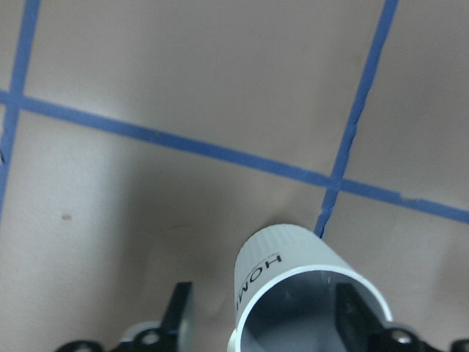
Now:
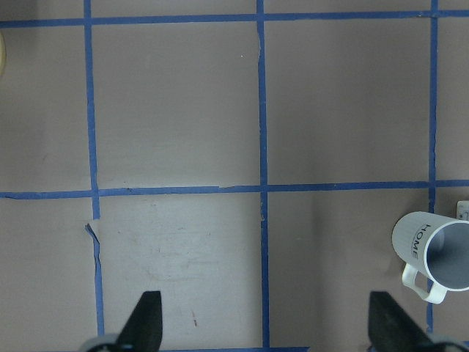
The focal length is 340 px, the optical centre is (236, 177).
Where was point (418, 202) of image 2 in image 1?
[300, 207]
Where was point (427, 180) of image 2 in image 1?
[328, 173]
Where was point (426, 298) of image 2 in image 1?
out of view
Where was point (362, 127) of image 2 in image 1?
[236, 38]
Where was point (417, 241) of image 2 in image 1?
[247, 285]
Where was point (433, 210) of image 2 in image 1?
[322, 231]
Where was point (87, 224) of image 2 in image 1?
out of view
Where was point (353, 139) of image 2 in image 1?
[213, 57]
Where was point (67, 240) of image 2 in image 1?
out of view
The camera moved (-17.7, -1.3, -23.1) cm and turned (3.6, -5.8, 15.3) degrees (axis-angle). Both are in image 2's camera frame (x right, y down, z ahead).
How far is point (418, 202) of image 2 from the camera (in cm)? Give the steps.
In image 1: (300, 207)
Lens distortion: small
Without the rotation = (300, 207) rotated by (-3.6, 5.8, -15.3) degrees = (345, 206)
Shift in x = 345 - 418 = -73 px
Pixels from centre = 345 - 236 = 109 px
Depth = (focal length · move right - pixels from centre · move ahead) / shift = (340 · (-17.7) - 109 · (-23.1)) / (-73) = (-6018 - (-2517.9)) / (-73) = -3500.1 / (-73) = 47.9 cm
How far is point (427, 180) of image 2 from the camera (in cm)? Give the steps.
In image 1: (328, 173)
Lens distortion: small
Without the rotation = (328, 173) rotated by (-3.6, 5.8, -15.3) degrees = (364, 165)
Shift in x = 364 - 427 = -63 px
Pixels from centre = 364 - 236 = 128 px
Depth = (focal length · move right - pixels from centre · move ahead) / shift = (340 · (-17.7) - 128 · (-23.1)) / (-63) = (-6018 - (-2956.8)) / (-63) = -3061.2 / (-63) = 48.6 cm
